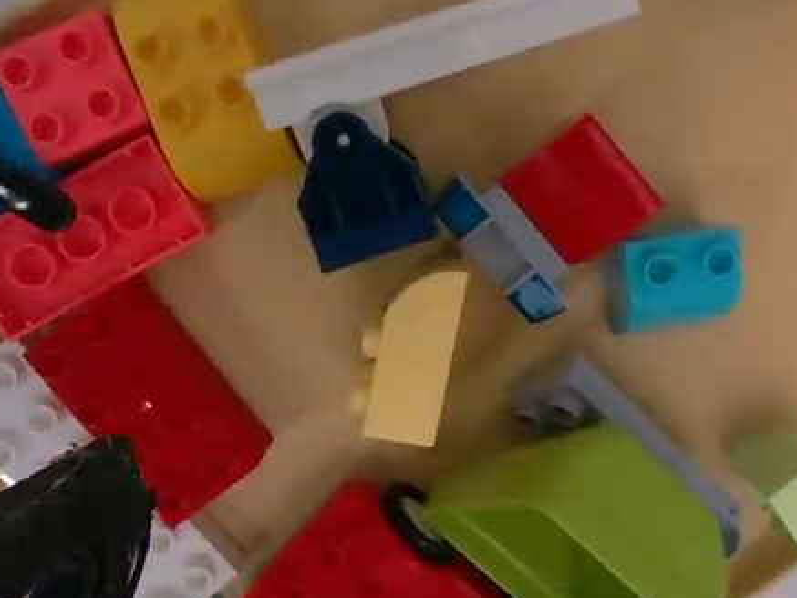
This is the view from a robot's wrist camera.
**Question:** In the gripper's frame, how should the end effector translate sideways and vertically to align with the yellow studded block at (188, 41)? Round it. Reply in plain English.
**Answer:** Move 8 centimetres left and 3 centimetres up.

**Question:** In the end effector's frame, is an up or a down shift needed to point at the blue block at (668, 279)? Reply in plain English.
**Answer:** Move down.

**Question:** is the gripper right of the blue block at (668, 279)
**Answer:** no

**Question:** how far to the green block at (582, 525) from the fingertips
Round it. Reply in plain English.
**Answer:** Approximately 8 centimetres.

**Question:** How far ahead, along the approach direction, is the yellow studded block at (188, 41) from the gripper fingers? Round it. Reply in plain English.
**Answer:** Close to 12 centimetres.

